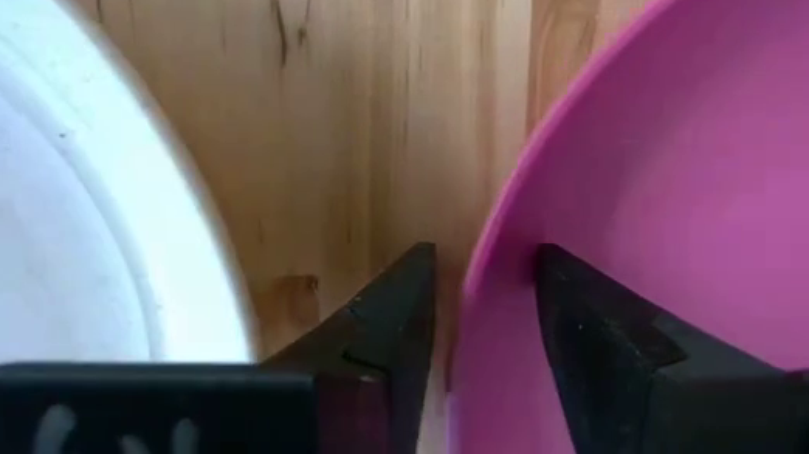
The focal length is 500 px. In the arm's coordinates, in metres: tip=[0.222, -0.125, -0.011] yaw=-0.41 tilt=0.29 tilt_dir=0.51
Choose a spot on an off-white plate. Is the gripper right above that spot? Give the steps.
Off-white plate: at (55, 206)
Spot straight below the gripper: (492, 267)
Offset right in the picture: about -0.086 m
Offset up in the picture: about 0.015 m
Picture right, in the arm's axes = (cos(yaw), sin(yaw)) = (cos(-0.41), sin(-0.41)) = (0.917, -0.399)
Picture up, in the arm's axes = (-sin(yaw), cos(yaw)) = (0.399, 0.917)
Move = offset right * picture right + offset up * picture up = -0.086 * (0.917, -0.399) + 0.015 * (0.399, 0.917) = (-0.073, 0.048) m
Target = tip + move = (0.222, -0.125) + (-0.073, 0.048) = (0.149, -0.077) m
Distance to move = sqrt((-0.073)^2 + 0.048^2) = 0.087 m
Lined up (within 0.02 m)? 0.087 >= 0.02, so no
